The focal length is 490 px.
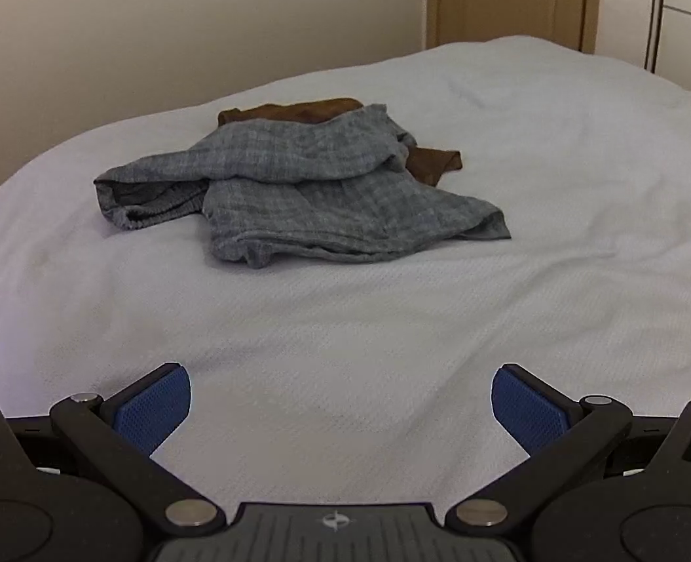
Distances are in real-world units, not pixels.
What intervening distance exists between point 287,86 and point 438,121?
266 millimetres

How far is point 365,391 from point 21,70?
1.46 meters

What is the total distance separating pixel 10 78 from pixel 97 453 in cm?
152.6

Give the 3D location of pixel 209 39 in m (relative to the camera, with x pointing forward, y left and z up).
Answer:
(1.568, 0.494, 0.872)

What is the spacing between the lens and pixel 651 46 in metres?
1.70

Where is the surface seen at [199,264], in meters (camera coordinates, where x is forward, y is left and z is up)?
(0.336, 0.104, 0.011)

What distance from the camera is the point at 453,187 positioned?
490 millimetres

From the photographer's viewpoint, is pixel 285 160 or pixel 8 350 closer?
pixel 8 350

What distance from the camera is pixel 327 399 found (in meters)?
0.25

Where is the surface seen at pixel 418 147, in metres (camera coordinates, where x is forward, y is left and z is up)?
(0.534, -0.082, 0.150)

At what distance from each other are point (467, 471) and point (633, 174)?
0.49 m

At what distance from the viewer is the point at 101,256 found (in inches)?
13.64

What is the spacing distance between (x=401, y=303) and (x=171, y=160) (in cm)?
22.9

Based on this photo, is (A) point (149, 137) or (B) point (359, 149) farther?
(A) point (149, 137)

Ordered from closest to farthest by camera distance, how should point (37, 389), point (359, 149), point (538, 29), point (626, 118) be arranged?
point (37, 389) < point (359, 149) < point (626, 118) < point (538, 29)

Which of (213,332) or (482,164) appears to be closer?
(213,332)

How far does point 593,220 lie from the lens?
452mm

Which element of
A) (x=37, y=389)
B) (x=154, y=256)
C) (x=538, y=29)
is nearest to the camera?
(x=37, y=389)

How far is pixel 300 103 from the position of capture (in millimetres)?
673

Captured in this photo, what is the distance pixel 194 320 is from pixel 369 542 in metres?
0.26

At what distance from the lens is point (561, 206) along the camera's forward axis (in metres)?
0.47

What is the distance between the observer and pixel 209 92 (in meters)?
1.69

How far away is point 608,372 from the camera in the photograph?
264 millimetres
